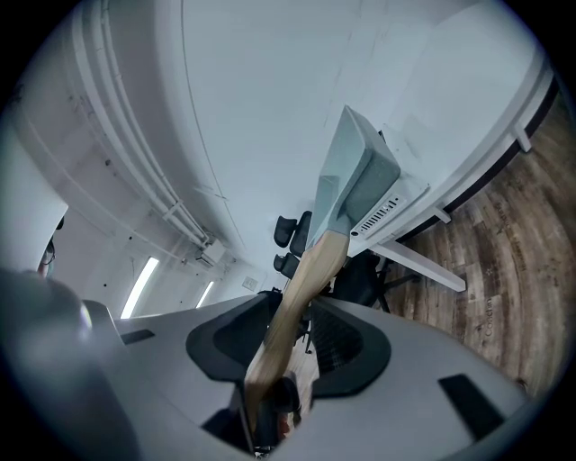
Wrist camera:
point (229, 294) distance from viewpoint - 559.1cm
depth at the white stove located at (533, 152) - can't see any white stove
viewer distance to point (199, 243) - 315.4cm
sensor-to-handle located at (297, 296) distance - 10.1cm
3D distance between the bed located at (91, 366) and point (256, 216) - not in frame
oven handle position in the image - oven handle not visible
